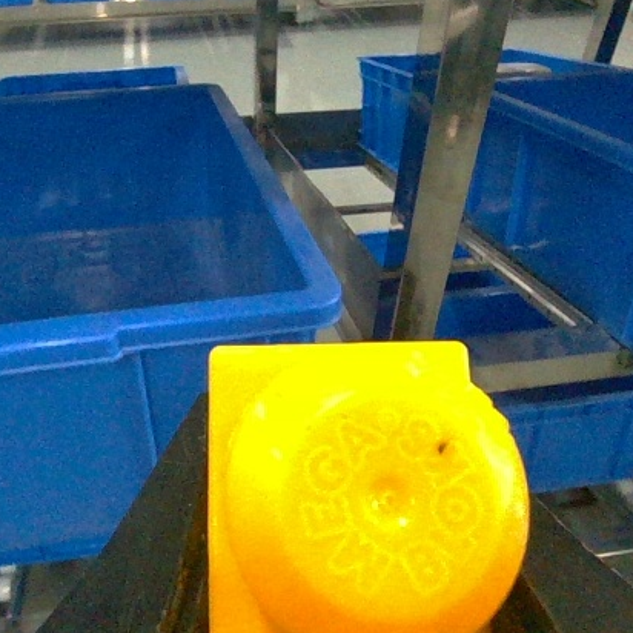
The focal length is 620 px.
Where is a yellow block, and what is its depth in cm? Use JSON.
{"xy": [366, 498], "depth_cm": 6.2}
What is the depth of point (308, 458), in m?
0.063
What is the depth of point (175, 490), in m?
0.072
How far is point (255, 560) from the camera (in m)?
0.064
